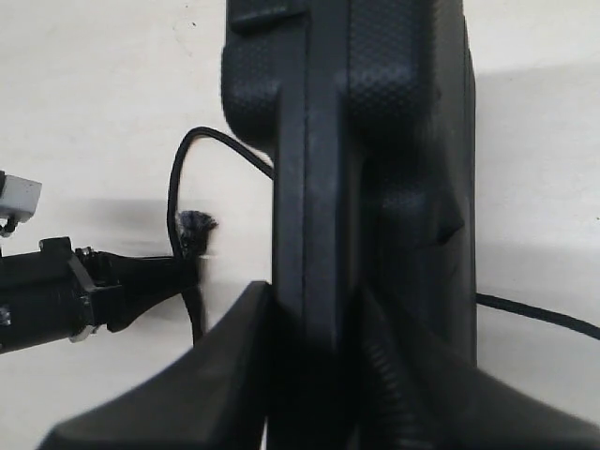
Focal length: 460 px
Looking at this photo, is the surface at (x=36, y=68) or the case @ (x=375, y=141) farther from where the picture was taken? -> the surface at (x=36, y=68)
Which one is closer to the lens, the surface at (x=478, y=141) or the surface at (x=161, y=98), in this image? -> the surface at (x=478, y=141)
How far from the camera would you say the surface at (x=382, y=157) is? I need it in centimetres. -> 11.7 cm
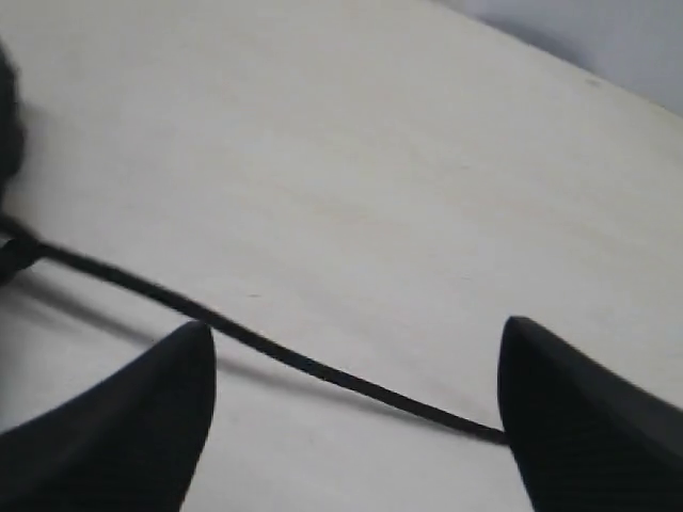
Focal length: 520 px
Looking at this photo, is the surface at (x=632, y=414) or the surface at (x=665, y=181) farther from where the picture was taken? -> the surface at (x=665, y=181)
Which one is closer to the lens, the surface at (x=49, y=161) or the surface at (x=56, y=394), in this image? -> the surface at (x=56, y=394)
How far from the camera would you say the surface at (x=437, y=246) is? I need it in centimetres. -> 33.3 cm
